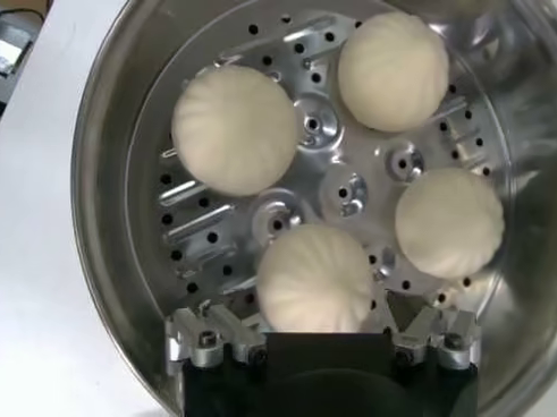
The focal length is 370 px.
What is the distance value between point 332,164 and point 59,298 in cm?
29.0

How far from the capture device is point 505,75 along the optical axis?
0.808 ft

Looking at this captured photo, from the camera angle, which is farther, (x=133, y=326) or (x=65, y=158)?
(x=65, y=158)

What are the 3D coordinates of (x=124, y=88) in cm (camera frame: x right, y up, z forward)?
(-7.6, 5.9, 18.7)

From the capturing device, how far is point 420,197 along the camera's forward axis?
23.6cm

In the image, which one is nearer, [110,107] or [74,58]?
[110,107]

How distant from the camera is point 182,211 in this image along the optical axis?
23.9 centimetres

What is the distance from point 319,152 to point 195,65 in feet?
0.320

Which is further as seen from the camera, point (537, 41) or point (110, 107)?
point (537, 41)

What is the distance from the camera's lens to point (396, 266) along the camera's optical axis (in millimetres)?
259

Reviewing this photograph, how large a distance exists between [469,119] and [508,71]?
42mm

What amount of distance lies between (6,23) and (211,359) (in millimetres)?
1018

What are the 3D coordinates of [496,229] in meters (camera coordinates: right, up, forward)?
(0.135, -0.013, 0.221)

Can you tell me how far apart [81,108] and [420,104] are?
0.191m

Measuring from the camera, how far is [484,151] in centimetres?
27.1

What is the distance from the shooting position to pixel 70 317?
14.23 inches

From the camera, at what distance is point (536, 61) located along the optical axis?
0.222m

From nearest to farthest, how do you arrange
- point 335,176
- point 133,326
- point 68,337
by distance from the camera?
point 133,326 < point 335,176 < point 68,337

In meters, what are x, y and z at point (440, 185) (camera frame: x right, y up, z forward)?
(0.104, 0.015, 0.232)

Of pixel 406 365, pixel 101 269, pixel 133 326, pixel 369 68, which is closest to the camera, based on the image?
pixel 406 365

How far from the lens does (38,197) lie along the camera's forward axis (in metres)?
0.361

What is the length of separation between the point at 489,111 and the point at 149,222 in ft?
0.834

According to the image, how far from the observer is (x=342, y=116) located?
10.11 inches
